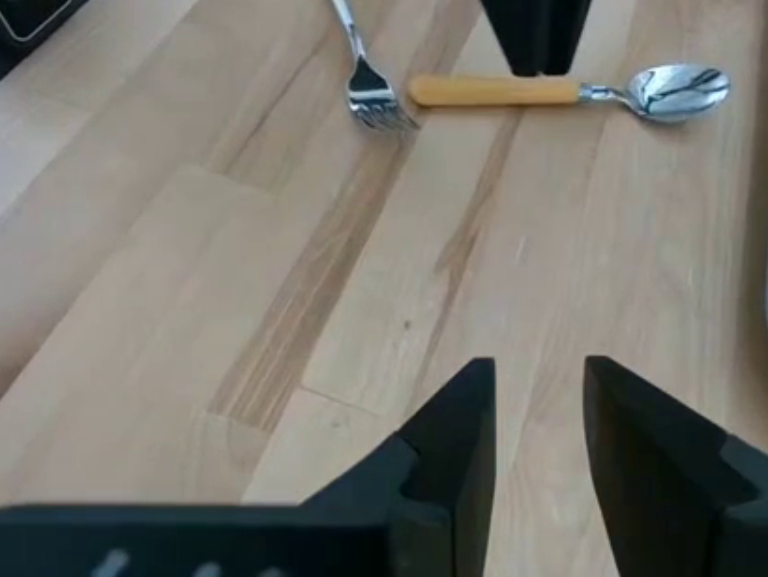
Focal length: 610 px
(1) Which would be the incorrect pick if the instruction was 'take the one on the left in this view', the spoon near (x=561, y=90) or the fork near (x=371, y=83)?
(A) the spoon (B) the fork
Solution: A
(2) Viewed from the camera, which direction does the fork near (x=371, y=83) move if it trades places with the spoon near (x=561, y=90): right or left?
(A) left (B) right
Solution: B
